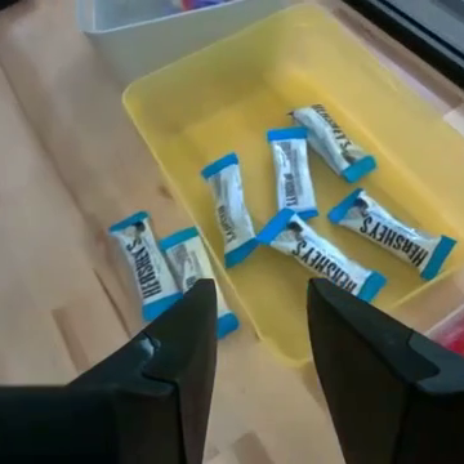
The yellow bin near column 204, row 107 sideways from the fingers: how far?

3.6cm left to line up with the yellow bin.

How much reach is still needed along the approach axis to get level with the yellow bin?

30.6cm.

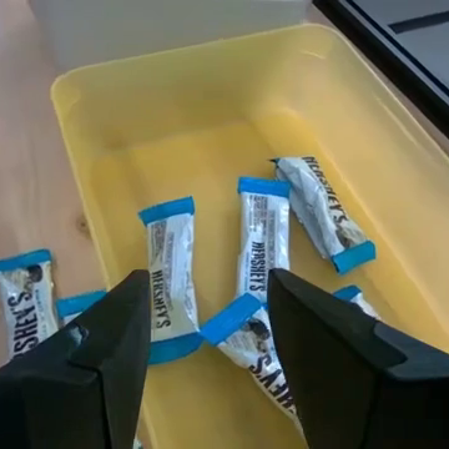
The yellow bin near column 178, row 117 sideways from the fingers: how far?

1.2cm left to line up with the yellow bin.

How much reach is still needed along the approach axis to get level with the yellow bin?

19.3cm.

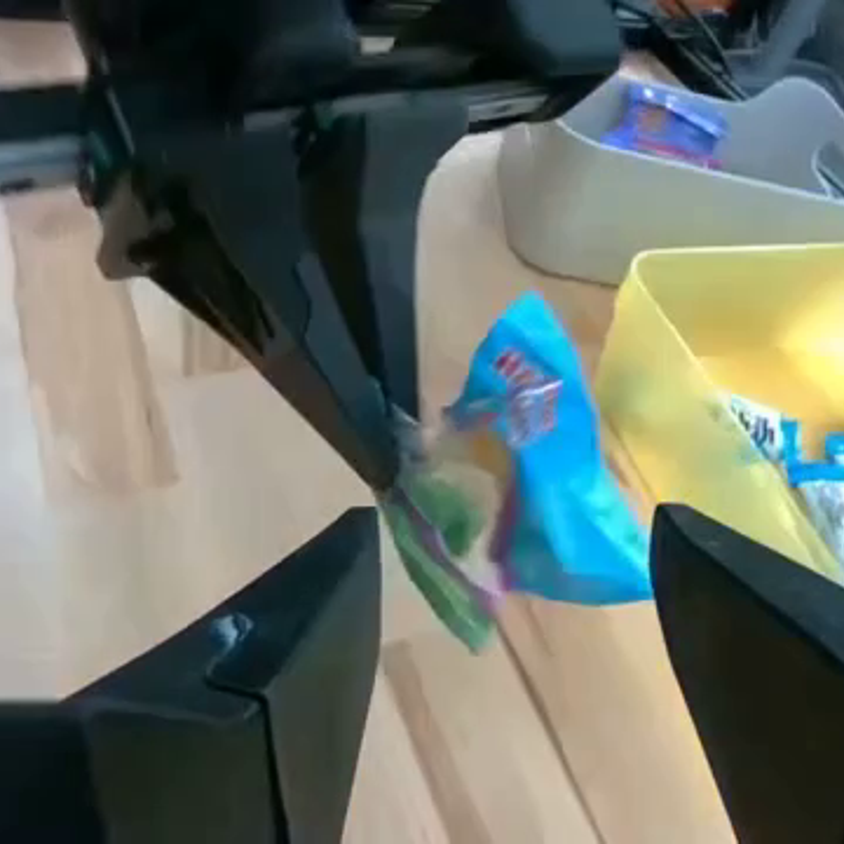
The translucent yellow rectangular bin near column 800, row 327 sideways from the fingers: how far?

17.2cm right to line up with the translucent yellow rectangular bin.

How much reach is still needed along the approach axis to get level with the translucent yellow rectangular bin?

30.8cm.

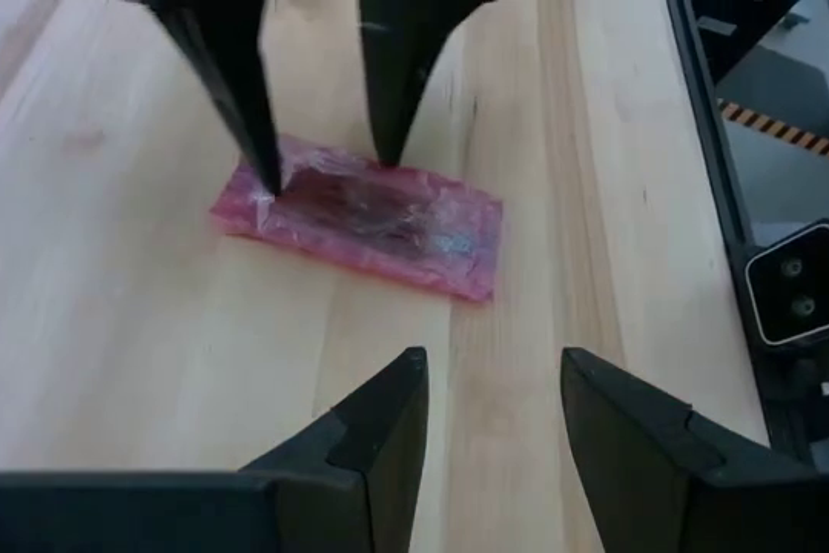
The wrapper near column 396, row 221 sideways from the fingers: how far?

3.3cm left to line up with the wrapper.

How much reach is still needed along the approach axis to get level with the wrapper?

10.4cm.

